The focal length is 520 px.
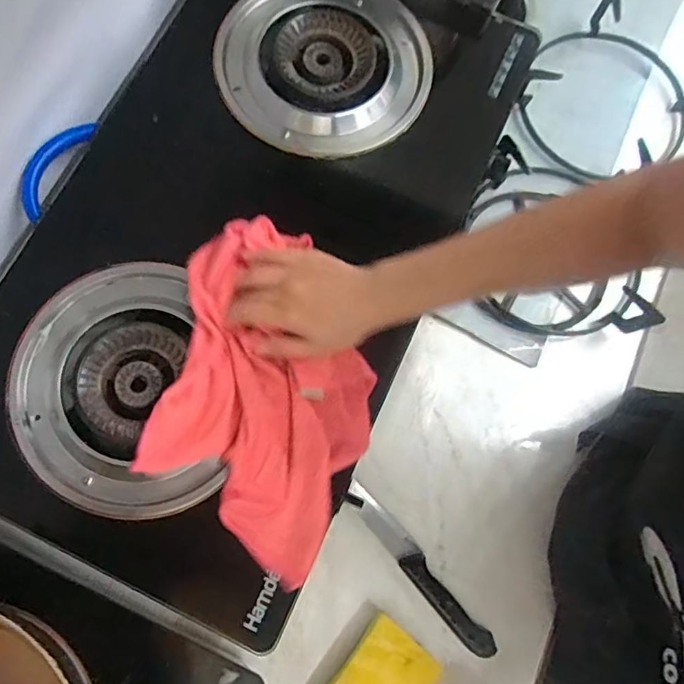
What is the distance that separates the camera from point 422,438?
57.0cm

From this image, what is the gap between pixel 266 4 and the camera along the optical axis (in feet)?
1.84

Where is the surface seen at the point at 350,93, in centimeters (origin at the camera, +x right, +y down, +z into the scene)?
(0.4, -25.3, 55.4)

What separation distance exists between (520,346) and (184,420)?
377mm

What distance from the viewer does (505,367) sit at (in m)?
0.61

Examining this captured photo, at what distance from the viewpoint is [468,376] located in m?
0.60

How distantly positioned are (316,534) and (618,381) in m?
0.39

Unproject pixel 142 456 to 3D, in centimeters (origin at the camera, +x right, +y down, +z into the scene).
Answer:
(-17.0, 9.8, 41.7)

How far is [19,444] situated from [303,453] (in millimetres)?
251

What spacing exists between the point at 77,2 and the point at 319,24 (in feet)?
1.42

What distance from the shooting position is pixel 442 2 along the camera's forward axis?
0.63 meters

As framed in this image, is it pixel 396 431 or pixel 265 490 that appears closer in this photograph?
pixel 265 490

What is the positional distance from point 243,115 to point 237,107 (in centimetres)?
1.1

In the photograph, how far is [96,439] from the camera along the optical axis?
42.5 cm

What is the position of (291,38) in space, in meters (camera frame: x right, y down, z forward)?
(-0.059, -0.323, 0.571)

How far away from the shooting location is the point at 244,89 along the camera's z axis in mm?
548

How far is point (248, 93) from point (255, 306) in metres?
0.25

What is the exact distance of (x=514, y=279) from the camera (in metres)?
0.42

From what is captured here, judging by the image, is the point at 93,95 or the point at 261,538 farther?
the point at 93,95

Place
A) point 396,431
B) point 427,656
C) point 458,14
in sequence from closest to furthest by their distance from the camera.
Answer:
point 427,656 → point 396,431 → point 458,14

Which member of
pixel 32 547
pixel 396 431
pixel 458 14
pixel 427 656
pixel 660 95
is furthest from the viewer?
pixel 660 95

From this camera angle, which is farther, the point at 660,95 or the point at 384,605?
the point at 660,95

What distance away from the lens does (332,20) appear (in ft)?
1.88
